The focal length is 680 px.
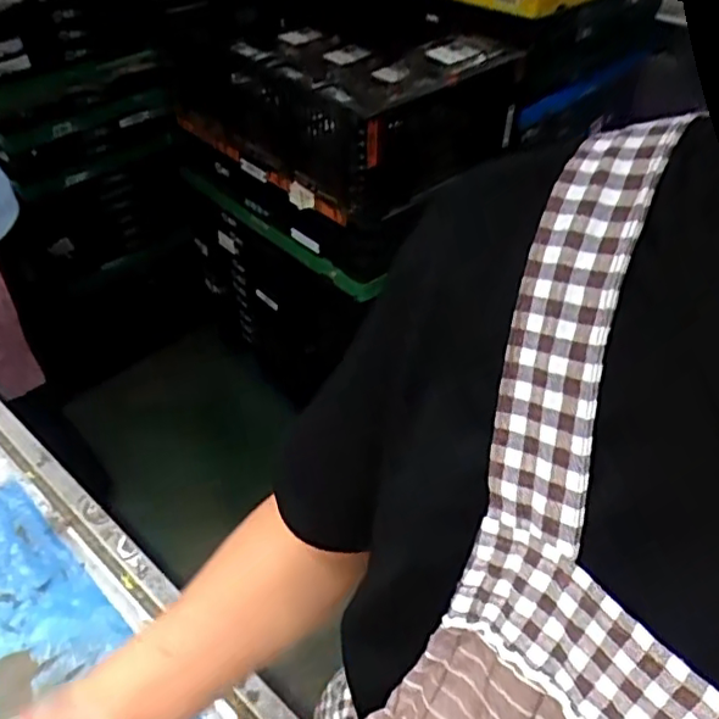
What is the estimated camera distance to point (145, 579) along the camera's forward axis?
22.93 inches

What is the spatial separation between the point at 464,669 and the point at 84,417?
4.757 ft

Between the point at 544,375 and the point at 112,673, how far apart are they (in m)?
0.291

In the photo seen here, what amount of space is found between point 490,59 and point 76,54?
25.31 inches

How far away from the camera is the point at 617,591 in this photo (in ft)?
0.682

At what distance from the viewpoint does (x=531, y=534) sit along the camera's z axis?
0.748 ft

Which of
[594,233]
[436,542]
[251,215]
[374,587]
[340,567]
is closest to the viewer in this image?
[594,233]

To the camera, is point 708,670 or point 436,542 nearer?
point 708,670

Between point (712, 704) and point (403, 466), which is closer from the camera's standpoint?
point (712, 704)

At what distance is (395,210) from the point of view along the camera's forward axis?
1.049 m

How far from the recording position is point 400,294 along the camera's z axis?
3.901 feet

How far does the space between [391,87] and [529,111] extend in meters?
0.267

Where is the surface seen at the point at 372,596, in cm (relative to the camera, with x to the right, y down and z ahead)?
(0.6, 10.4, 29.8)

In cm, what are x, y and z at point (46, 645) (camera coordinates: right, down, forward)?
(-25.8, 23.6, 56.2)

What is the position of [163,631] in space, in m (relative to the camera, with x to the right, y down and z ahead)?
(-0.111, 0.154, 0.384)

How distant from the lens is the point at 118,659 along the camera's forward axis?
373mm

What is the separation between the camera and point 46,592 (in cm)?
59.4

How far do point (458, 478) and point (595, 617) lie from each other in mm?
65

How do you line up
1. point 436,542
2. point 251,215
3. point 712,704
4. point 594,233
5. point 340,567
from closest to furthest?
point 712,704 < point 594,233 < point 436,542 < point 340,567 < point 251,215

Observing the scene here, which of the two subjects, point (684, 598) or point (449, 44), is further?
point (449, 44)

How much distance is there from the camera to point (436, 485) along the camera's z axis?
0.856 feet

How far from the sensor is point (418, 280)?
1203 millimetres

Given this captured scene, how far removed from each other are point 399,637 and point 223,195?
41.22 inches
